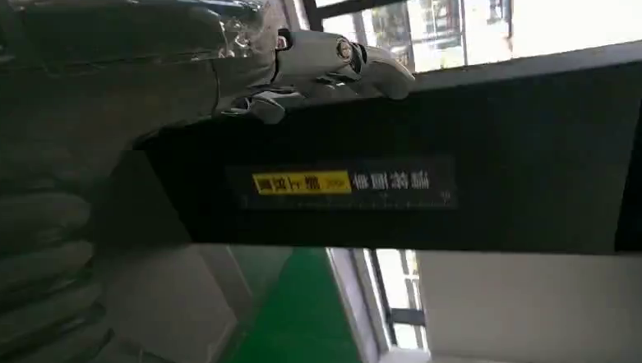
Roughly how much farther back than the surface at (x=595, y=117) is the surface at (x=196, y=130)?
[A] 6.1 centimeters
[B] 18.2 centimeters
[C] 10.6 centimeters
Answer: C
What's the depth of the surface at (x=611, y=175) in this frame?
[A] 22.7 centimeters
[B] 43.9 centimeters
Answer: A
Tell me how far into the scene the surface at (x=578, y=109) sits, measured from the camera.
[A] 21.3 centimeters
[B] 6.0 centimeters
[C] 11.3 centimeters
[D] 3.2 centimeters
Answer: A
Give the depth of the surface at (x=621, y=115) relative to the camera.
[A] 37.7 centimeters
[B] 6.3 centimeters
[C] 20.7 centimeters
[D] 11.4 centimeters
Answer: C
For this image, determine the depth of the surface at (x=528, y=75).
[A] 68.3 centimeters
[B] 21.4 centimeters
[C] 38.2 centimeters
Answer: B
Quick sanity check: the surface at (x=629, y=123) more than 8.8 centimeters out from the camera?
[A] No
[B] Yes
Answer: B
